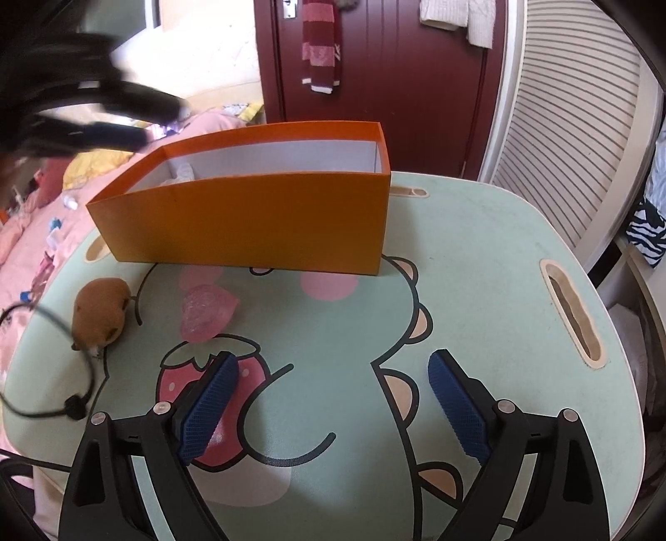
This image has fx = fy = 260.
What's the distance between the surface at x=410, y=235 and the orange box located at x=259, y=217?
about 11.5 centimetres
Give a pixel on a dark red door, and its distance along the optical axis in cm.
x=374, y=83, 63.4 centimetres
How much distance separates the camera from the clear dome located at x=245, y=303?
clear dome not found
